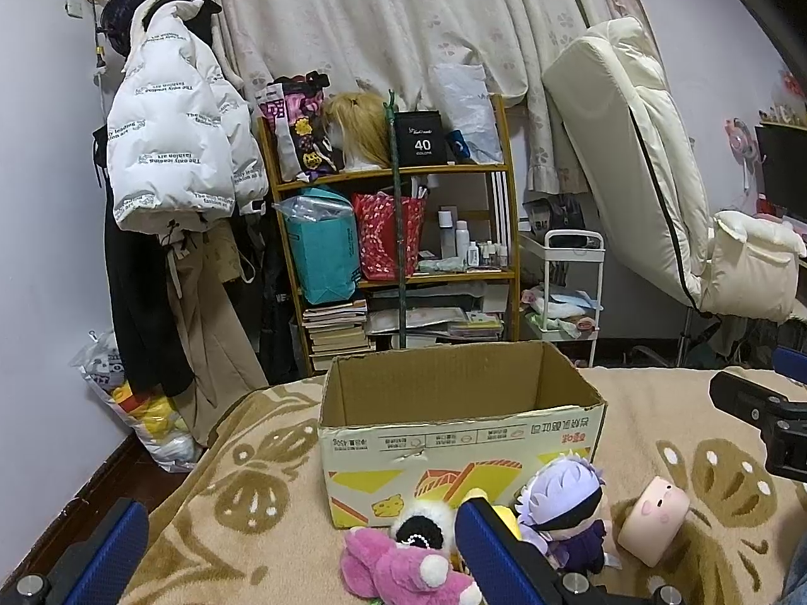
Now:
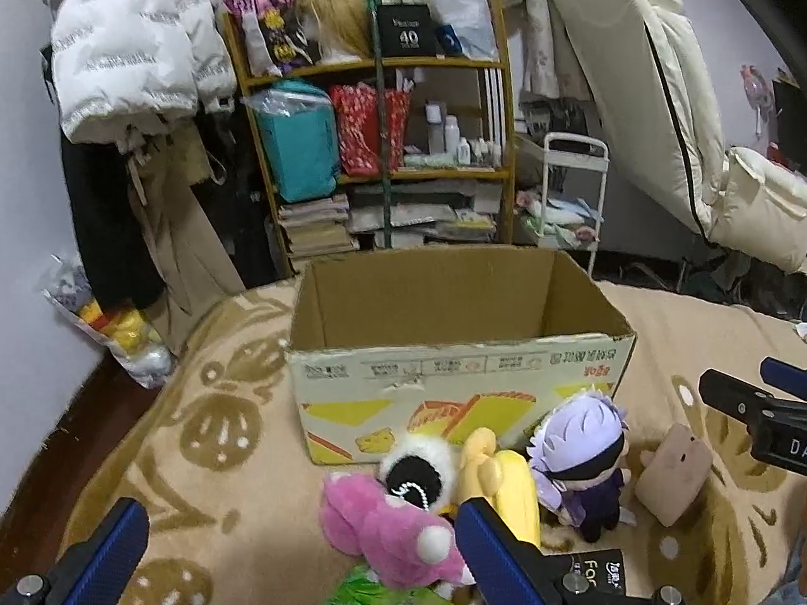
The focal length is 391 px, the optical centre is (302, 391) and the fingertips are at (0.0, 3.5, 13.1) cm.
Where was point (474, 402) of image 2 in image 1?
[469, 470]
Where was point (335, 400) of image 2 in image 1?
[355, 470]
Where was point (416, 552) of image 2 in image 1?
[421, 577]
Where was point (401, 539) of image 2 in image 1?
[408, 569]
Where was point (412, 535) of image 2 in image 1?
[417, 563]
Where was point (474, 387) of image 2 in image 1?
[469, 456]
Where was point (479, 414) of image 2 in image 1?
[474, 480]
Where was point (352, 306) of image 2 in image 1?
[369, 394]
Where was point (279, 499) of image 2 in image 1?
[303, 557]
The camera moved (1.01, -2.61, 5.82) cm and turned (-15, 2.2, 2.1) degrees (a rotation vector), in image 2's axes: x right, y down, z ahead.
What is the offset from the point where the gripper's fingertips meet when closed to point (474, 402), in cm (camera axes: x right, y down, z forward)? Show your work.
In image 1: (469, 470)
Lens distortion: too large to triangulate
Depth by eye ≈ 24.5 cm
Right of the camera ≈ 11.6 cm
Down from the camera ≈ 0.7 cm
From the fingertips = (right, down, depth) - fingertips = (11.6, 0.7, 24.5) - (0.0, 3.5, 13.1) = (11.6, -2.8, 11.4) cm
Between the fingers? no
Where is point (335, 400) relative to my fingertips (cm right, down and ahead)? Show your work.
In image 1: (355, 470)
Lens distortion: small
Without the rotation = (355, 470) rotated by (15, -2.2, -2.1) degrees = (340, 365)
Parallax in y = 365 - 400 = -35 px
Pixels from centre = 365 - 391 = -26 px
Depth = (focal length × move down - pixels from centre × move ahead) / parallax = (391 × (-2.61) - (-26) × 5.82) / (-35) = (-1020.51 - (-151.32)) / (-35) = -869.19 / (-35) = 24.8 cm
Right of the camera = (x - centre x) × depth / focal length = (335 - 302) × 24.8 / 391 = 2.1 cm
Down from the camera = (y - centre y) × depth / focal length = (400 - 391) × 24.8 / 391 = 0.6 cm
From the fingertips = (right, down, depth) - fingertips = (2.1, 0.6, 24.8) - (0.0, 3.5, 13.1) = (2.1, -2.9, 11.7) cm
Between the fingers? no
